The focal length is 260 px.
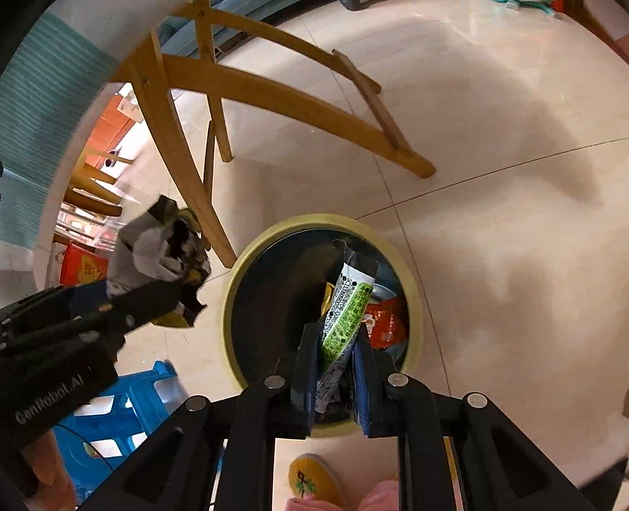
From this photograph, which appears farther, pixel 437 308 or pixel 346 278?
pixel 437 308

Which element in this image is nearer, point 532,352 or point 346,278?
point 346,278

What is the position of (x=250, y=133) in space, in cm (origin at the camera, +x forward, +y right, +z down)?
(76.1, -21.2, -39.5)

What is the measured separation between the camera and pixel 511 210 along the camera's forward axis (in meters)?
0.443

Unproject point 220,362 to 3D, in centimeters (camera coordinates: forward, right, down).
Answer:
(59.6, -24.7, 27.1)

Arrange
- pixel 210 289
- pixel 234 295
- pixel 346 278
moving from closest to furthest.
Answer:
pixel 346 278 < pixel 234 295 < pixel 210 289

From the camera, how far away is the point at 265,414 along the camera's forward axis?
0.204 ft

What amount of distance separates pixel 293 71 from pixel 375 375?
3.477 feet

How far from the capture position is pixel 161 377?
24.83 inches

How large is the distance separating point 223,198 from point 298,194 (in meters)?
0.250

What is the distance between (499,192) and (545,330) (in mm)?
321

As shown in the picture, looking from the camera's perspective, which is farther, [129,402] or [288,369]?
[129,402]

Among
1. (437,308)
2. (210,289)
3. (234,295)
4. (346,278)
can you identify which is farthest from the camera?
(210,289)

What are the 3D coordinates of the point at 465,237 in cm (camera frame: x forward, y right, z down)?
(47.3, 31.1, -4.1)

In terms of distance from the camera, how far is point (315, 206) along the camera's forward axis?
0.612 metres

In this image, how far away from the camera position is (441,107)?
0.554 metres

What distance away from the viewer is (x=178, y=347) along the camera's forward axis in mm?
653

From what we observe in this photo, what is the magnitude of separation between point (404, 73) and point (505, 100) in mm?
320

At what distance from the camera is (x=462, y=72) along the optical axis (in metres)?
0.554

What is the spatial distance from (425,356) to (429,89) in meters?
0.699

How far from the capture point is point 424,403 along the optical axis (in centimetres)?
6.2

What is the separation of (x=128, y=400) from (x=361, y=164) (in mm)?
949

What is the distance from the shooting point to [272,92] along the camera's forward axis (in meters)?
0.293
